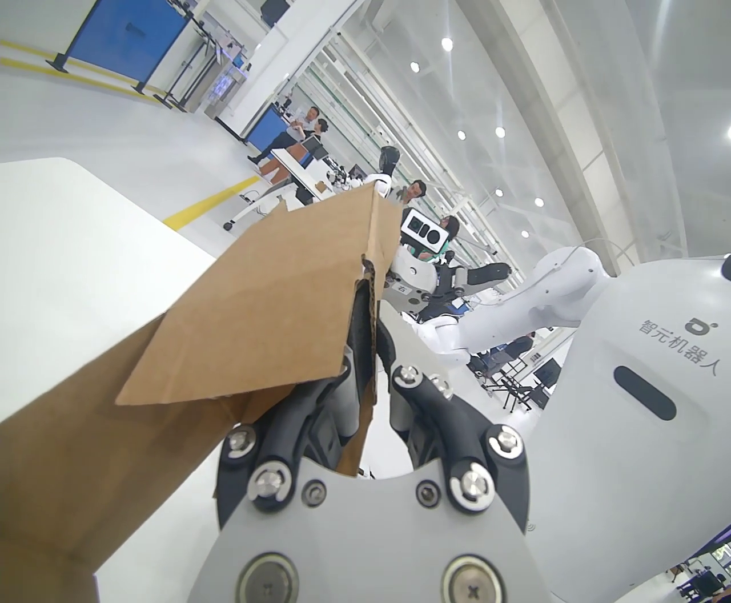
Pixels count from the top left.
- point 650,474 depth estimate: 0.239 metres.
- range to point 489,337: 0.521 metres.
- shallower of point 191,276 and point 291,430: Point 291,430.
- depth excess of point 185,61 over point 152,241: 2.716 metres.
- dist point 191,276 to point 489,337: 0.578 metres.
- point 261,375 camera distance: 0.072 metres.
